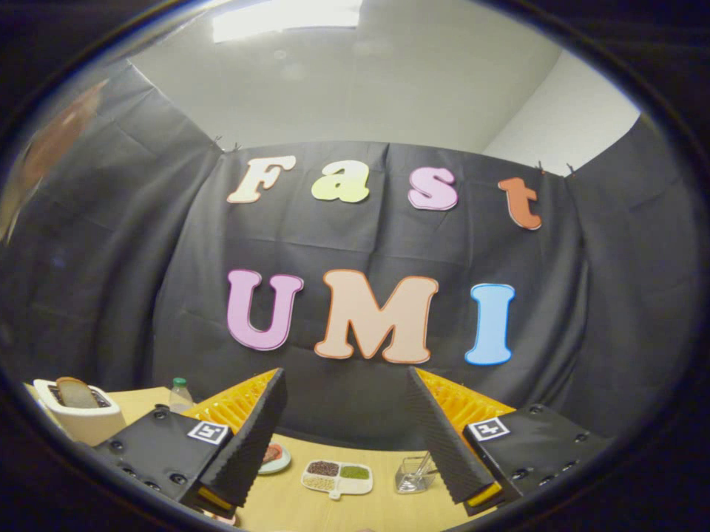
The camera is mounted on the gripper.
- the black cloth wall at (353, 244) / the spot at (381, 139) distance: 1.847 m
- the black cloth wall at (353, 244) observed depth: 0.725 m
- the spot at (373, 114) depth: 1.720 m
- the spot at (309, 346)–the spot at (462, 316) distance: 0.448 m
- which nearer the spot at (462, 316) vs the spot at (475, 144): the spot at (462, 316)
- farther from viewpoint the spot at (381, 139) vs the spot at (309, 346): the spot at (381, 139)
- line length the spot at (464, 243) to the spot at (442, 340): 0.343 m
